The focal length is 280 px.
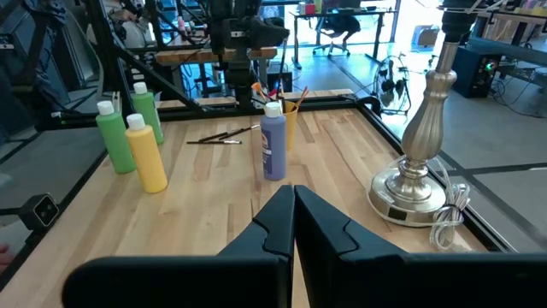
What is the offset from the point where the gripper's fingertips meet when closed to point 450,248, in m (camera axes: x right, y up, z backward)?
(0.258, -0.124, -0.304)

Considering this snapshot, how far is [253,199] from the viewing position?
54.4cm

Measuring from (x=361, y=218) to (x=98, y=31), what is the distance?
777mm

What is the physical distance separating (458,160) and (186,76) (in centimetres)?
206.7

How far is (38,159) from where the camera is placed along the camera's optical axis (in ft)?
7.155

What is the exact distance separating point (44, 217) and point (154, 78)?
468 mm

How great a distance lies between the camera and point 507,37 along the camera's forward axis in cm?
304.9

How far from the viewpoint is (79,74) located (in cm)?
378.8

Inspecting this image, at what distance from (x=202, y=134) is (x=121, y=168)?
0.232 meters

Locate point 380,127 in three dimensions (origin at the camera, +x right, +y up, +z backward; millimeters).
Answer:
(297, 72, -757)

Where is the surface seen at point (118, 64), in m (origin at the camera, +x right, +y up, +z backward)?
(-0.426, 0.247, -0.767)

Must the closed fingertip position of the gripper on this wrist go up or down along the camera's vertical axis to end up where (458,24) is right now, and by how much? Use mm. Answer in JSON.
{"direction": "up", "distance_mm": 176}

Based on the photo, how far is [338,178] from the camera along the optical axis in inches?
23.27

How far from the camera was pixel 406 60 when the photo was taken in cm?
376.6

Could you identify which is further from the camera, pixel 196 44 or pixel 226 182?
pixel 196 44

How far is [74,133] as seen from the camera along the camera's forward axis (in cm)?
242.3

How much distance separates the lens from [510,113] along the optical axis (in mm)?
2732

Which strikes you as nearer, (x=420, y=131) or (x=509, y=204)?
(x=420, y=131)

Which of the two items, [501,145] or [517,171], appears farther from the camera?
[501,145]

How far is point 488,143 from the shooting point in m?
2.274

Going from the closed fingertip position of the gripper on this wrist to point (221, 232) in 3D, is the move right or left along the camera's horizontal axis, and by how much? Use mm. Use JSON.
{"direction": "left", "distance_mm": 96}

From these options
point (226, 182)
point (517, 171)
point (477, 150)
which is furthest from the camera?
point (477, 150)

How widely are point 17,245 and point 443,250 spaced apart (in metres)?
0.689

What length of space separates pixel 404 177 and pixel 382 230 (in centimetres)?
9.9

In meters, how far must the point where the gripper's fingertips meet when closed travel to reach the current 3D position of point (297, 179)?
0.490

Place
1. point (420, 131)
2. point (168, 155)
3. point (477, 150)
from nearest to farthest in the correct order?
point (420, 131) → point (168, 155) → point (477, 150)

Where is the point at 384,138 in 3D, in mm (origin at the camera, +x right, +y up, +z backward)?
(296, 40, -732)
